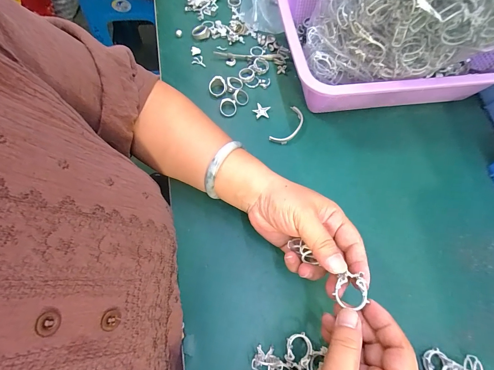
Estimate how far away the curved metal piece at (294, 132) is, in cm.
37.2
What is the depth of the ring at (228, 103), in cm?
37.9
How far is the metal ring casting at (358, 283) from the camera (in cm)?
21.7
